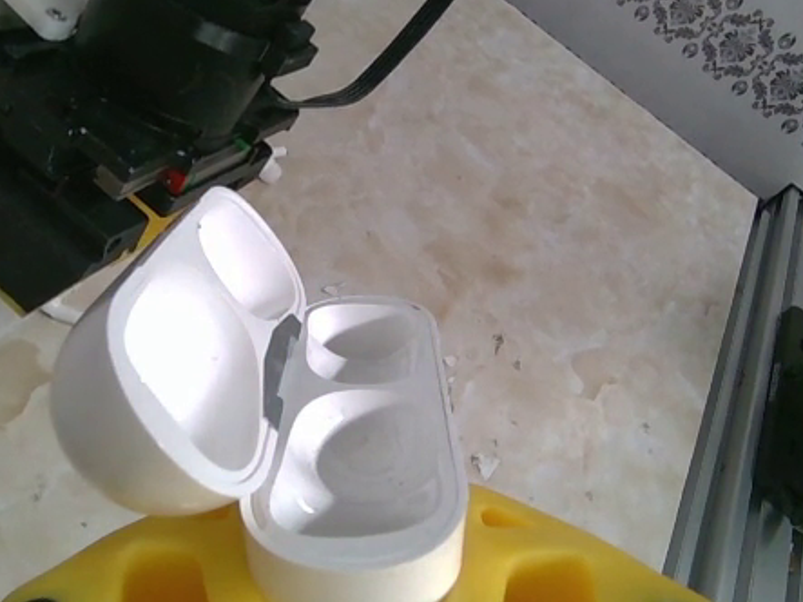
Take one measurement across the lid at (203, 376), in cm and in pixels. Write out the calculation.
Actual size ~ 2.2 cm
Opposite edges: (111, 286), (275, 446)
Size in pixels = sqrt((275 - 111)**2 + (446 - 286)**2) = 229 px
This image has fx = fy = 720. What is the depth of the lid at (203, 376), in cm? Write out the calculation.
Depth = focal length * actual size / size in pixels = 720 * 2.2 / 229 = 6.9 cm
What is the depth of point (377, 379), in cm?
8.5
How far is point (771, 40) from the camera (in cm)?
65.2
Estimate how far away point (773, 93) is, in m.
0.672
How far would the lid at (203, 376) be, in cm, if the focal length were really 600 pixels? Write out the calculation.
Depth = focal length * actual size / size in pixels = 600 * 2.2 / 229 = 5.8 cm
